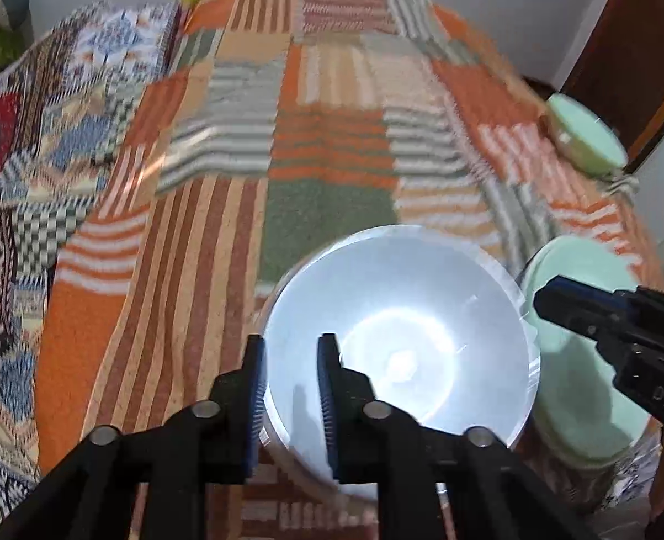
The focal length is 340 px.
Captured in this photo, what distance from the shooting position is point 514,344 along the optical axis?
149mm

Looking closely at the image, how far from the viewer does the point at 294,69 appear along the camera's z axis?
38.7 centimetres

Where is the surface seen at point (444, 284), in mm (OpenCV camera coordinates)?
(61, 8, 179)

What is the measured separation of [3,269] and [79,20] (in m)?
0.548

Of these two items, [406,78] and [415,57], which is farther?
[415,57]

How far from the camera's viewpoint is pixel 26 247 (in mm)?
328

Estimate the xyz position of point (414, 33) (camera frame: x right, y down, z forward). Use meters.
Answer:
(0.172, -0.447, 0.522)

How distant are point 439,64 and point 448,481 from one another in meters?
0.538

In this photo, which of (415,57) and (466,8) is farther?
(466,8)

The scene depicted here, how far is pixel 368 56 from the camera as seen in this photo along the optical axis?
428 millimetres

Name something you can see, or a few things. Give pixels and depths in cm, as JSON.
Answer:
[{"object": "white bowl", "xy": [399, 338], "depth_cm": 18.3}]

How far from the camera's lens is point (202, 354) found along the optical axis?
0.639 ft

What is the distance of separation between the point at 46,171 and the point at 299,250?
0.425 metres

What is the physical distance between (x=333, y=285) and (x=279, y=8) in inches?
25.10

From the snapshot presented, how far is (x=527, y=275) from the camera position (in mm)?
222

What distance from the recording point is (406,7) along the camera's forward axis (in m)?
0.553

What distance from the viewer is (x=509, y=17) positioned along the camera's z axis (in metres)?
1.325

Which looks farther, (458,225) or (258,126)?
(258,126)
